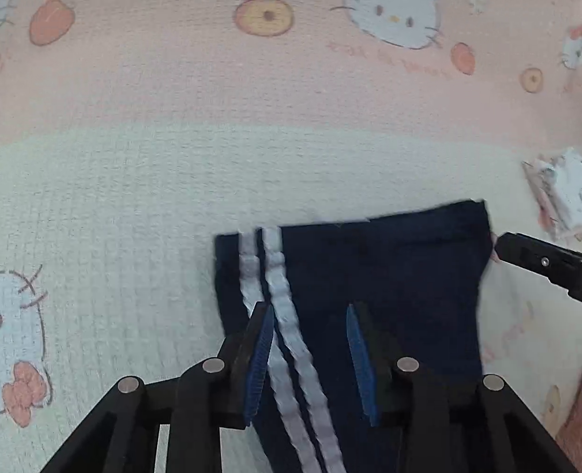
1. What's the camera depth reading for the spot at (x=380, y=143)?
22.0 cm
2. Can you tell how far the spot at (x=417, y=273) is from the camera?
18.5 cm
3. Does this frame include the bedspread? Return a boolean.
True
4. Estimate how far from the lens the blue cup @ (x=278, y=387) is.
Not visible
